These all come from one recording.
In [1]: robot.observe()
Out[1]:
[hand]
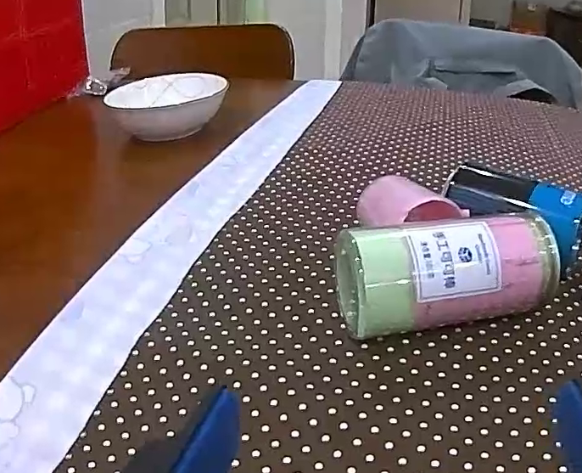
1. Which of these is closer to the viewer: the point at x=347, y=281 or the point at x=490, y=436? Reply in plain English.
The point at x=490, y=436, by the look of it.
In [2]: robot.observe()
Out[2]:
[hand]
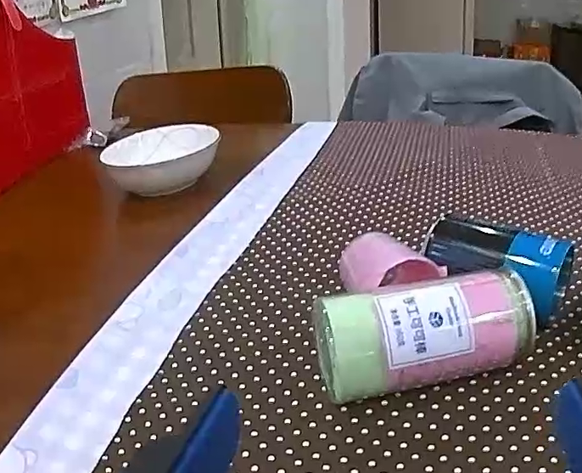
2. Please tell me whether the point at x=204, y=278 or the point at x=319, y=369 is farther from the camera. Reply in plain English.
My answer is the point at x=204, y=278.
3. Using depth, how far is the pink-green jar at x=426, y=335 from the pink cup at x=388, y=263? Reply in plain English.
Around 0.083 m, point to point.
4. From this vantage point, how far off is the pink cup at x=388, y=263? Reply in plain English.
The pink cup at x=388, y=263 sits about 0.365 m away.
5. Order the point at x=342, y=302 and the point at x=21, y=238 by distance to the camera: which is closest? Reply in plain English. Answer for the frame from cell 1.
The closer one is the point at x=342, y=302.
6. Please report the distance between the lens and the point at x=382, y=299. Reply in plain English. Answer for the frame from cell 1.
The point at x=382, y=299 sits about 0.287 m away.
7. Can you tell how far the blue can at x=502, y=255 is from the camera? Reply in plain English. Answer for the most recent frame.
The camera is 0.354 m from the blue can at x=502, y=255.
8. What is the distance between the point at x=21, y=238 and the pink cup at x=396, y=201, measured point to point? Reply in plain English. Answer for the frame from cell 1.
Roughly 0.347 m in a straight line.
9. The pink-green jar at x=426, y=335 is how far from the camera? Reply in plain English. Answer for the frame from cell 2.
It's roughly 0.292 m from the lens.
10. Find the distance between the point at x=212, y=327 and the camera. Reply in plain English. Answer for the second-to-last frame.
That's 0.336 m.
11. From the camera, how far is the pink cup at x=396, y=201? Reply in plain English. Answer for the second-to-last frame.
Looks like 0.368 m.
